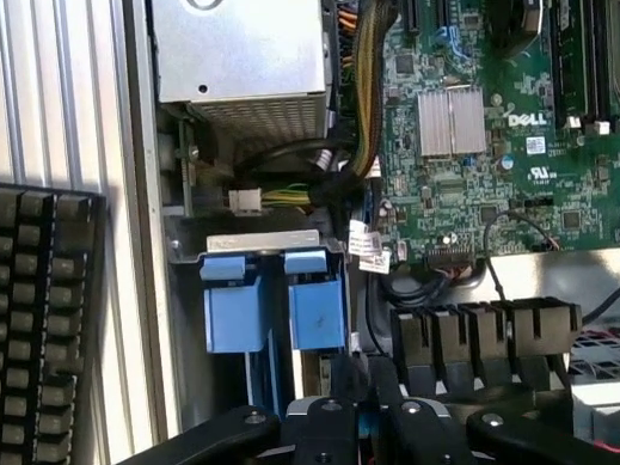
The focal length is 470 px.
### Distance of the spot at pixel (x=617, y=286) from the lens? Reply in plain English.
From where the picture was taken, the spot at pixel (x=617, y=286) is about 13.2 in away.

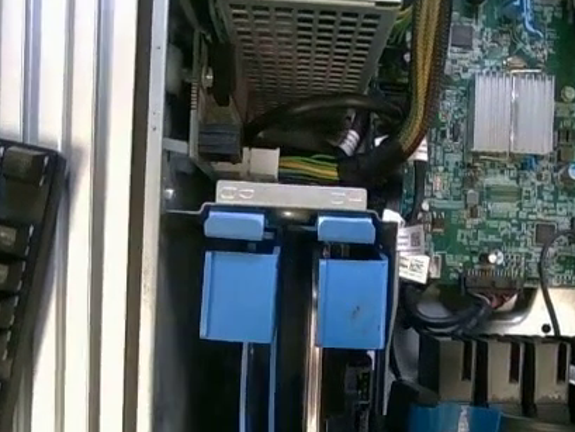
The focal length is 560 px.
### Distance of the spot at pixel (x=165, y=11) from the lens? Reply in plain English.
From where the picture was taken, the spot at pixel (x=165, y=11) is about 6.1 in away.

